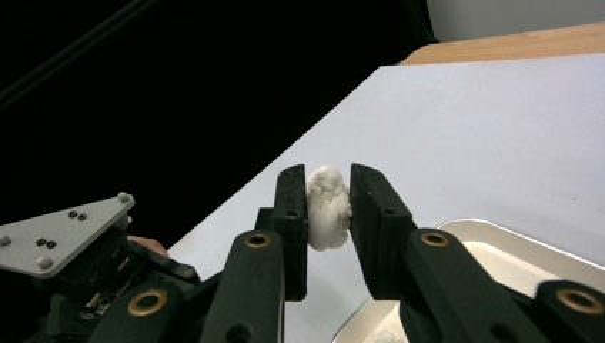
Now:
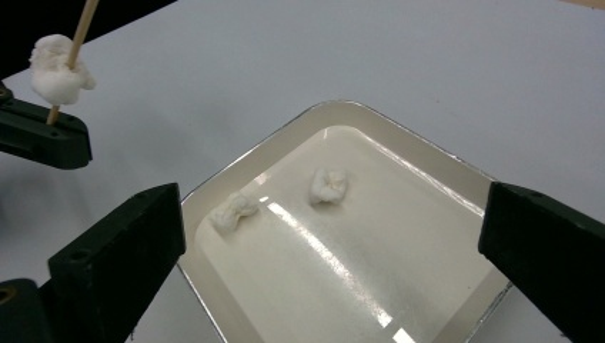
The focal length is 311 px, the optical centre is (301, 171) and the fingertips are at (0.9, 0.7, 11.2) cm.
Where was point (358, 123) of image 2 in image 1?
[485, 238]
